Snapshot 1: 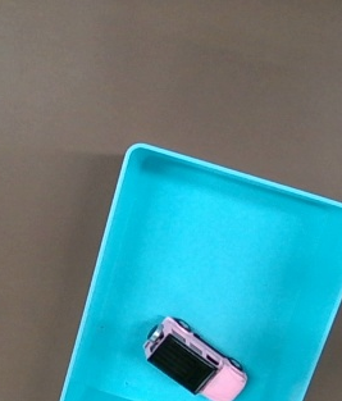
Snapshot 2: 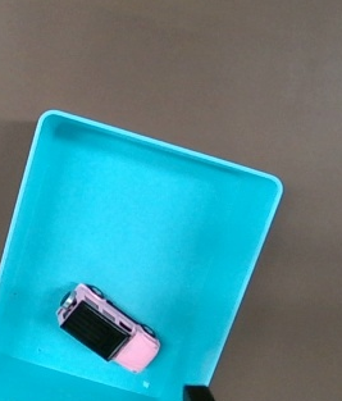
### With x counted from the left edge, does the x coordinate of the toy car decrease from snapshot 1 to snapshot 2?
yes

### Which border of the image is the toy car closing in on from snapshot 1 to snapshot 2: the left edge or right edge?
left edge

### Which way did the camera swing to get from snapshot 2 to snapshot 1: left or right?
left

